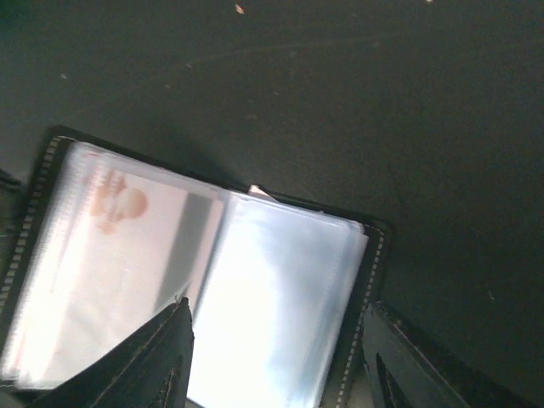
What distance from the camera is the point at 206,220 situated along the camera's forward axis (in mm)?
156

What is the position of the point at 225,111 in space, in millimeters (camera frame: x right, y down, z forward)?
(-22, -48, 173)

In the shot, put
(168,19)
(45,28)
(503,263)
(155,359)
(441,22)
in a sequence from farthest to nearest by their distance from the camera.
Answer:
(45,28), (168,19), (441,22), (503,263), (155,359)

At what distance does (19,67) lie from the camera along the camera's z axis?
8.57 inches

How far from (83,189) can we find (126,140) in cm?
6.6

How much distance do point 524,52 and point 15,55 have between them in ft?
0.956

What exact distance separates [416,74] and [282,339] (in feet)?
0.433

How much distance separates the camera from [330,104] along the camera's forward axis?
15.8cm

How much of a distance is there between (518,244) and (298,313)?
9.2cm

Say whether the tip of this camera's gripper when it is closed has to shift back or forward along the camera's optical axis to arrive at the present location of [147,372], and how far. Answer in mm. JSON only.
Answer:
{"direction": "back", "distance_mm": 31}

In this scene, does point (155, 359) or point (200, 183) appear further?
point (200, 183)

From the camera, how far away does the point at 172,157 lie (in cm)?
17.7

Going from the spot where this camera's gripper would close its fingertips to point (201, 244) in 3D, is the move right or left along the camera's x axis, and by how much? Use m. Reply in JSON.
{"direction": "left", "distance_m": 0.034}

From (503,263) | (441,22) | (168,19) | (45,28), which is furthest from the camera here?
(45,28)

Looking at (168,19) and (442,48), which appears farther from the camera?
(168,19)

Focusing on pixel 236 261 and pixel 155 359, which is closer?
pixel 155 359

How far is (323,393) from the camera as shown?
14.1 centimetres

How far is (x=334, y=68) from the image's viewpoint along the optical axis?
161mm

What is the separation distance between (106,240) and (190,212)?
37 mm

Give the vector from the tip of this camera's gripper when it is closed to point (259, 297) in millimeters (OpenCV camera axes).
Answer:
(-7, 7, 50)

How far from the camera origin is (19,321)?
12.2cm

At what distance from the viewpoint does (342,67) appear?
0.160 m

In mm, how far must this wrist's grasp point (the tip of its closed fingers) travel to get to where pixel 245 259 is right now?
56

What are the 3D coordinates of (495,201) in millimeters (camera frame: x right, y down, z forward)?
(93, -2, 134)

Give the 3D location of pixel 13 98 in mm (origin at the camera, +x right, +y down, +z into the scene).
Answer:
(-167, -70, 215)

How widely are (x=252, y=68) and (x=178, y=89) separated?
0.043 meters

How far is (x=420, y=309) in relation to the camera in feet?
0.446
